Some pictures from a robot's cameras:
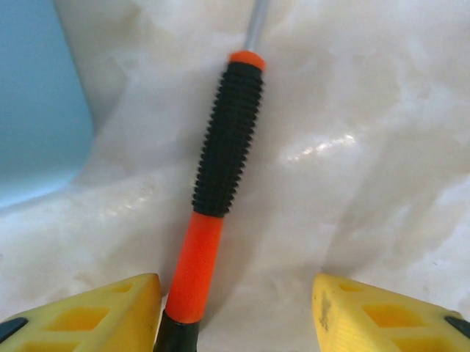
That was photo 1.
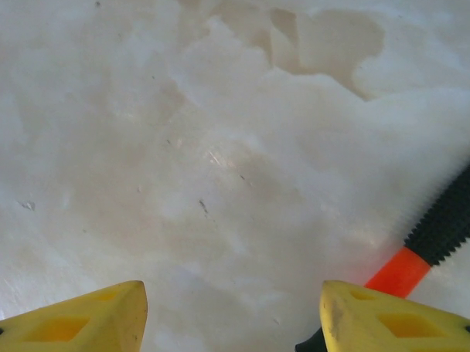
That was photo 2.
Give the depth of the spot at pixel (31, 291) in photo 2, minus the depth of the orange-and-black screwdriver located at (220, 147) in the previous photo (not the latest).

3.8 cm.

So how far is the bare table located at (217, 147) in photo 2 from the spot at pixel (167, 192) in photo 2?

2.4 cm.

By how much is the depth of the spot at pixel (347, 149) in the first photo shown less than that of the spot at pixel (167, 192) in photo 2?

2.1 cm.

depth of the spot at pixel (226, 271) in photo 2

10.8 cm.

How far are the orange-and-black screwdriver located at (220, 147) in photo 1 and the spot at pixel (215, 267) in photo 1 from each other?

4.0 cm.

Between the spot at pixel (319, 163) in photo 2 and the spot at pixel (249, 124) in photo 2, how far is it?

2.8 cm.

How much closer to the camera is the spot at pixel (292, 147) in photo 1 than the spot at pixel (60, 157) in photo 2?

2.8 cm.

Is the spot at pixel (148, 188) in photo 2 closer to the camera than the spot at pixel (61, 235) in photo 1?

No.

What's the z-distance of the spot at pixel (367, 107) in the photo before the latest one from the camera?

8.9 cm.

